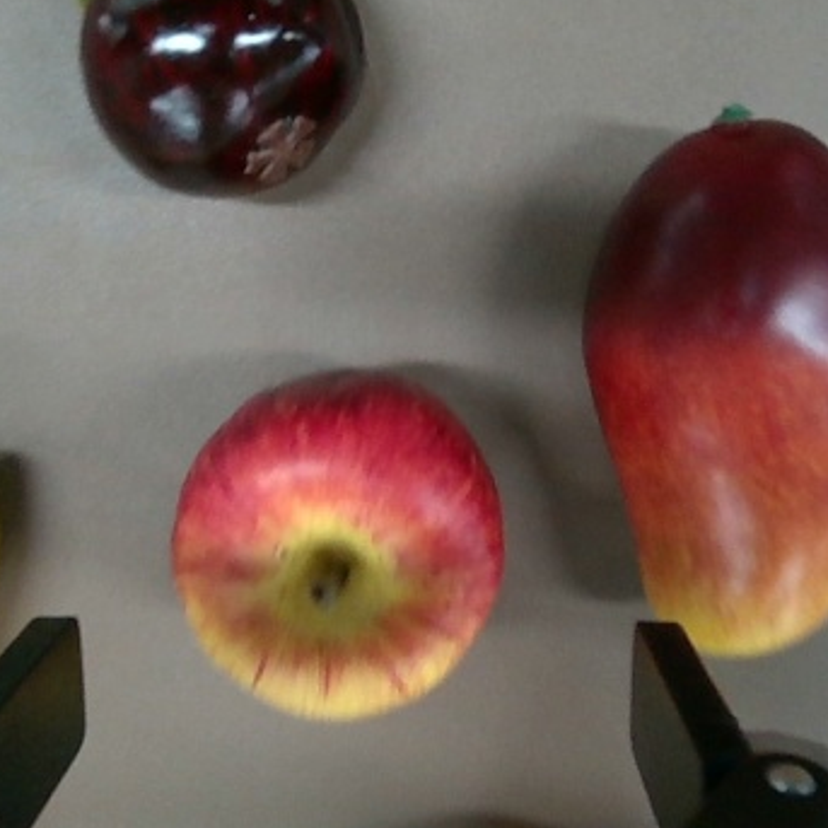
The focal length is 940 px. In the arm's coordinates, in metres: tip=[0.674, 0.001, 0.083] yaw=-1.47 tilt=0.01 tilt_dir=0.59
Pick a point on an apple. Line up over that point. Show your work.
Apple: pixel (341, 527)
Going straight down, the gripper lands at: (364, 621)
Offset right in the picture ≈ -0.004 m
Offset up in the picture ≈ 0.020 m
Picture right, in the arm's axes = (cos(yaw), sin(yaw)) = (cos(-1.47), sin(-1.47)) = (0.101, -0.995)
Picture up, in the arm's axes = (-sin(yaw), cos(yaw)) = (0.995, 0.101)
Move = offset right × picture right + offset up × picture up = -0.004 × (0.101, -0.995) + 0.020 × (0.995, 0.101) = (0.019, 0.006) m
New position = tip + move = (0.674, 0.001) + (0.019, 0.006) = (0.693, 0.007) m
Distance to move = √(0.019² + 0.006²) = 0.01992 m
Already lined up (within 0.02 m)? 0.01992 < 0.02, so yes
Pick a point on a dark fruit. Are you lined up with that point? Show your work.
Dark fruit: pixel (223, 42)
Going straight down, the gripper lands at: (364, 621)
Offset right in the picture ≈ -0.025 m
Offset up in the picture ≈ 0.116 m
Picture right, in the arm's axes = (cos(yaw), sin(yaw)) = (cos(-1.47), sin(-1.47)) = (0.101, -0.995)
Picture up, in the arm's axes = (-sin(yaw), cos(yaw)) = (0.995, 0.101)
Move = offset right × picture right + offset up × picture up = -0.025 × (0.101, -0.995) + 0.116 × (0.995, 0.101) = (0.113, 0.037) m
New position = tip + move = (0.674, 0.001) + (0.113, 0.037) = (0.787, 0.038) m
Distance to move = √(0.113² + 0.037²) = 0.119 m
Lined up (within 0.02 m)? 0.119 ≥ 0.02, so no
